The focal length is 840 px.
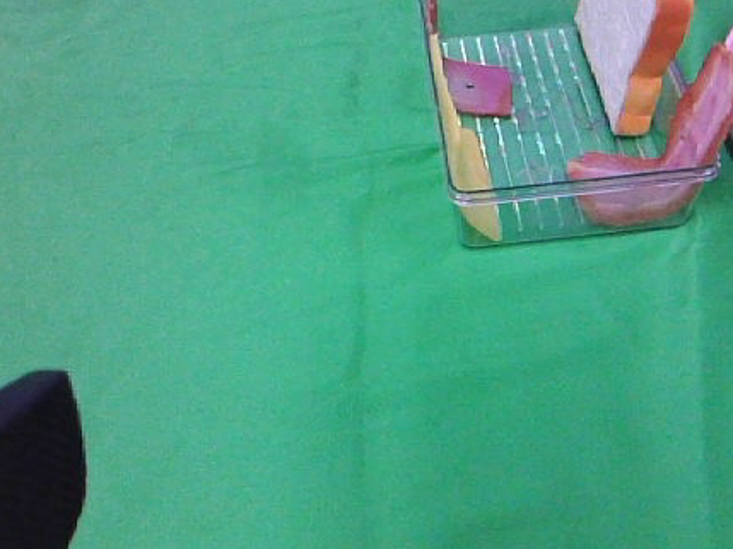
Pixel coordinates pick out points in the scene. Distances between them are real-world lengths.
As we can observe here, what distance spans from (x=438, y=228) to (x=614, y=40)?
14.7 centimetres

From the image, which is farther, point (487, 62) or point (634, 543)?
point (487, 62)

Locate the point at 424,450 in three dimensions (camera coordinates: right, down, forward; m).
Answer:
(0.026, 0.078, 0.384)

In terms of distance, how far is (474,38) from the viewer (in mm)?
538

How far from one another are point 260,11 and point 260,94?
84 mm

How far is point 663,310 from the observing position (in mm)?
411

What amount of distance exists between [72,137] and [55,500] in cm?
43.8

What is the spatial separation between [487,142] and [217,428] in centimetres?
21.7

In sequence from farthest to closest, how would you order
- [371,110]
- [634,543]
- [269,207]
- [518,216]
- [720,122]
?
[371,110] > [269,207] > [518,216] > [720,122] > [634,543]

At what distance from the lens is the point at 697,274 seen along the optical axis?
1.380ft

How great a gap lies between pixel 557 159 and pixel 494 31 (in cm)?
11.9

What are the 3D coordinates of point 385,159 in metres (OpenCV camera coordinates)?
(0.011, -0.066, 0.485)

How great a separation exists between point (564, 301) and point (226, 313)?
0.171 meters

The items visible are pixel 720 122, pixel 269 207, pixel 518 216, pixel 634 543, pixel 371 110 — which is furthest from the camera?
pixel 371 110

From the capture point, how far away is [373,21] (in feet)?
1.829

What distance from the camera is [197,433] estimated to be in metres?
0.400

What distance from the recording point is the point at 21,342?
437 mm

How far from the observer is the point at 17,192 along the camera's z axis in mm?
496

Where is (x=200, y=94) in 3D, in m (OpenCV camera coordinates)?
(-0.104, -0.113, 0.530)

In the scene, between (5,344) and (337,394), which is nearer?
(337,394)

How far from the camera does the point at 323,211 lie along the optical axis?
0.468 m

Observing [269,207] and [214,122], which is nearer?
[269,207]

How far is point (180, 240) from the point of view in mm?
465
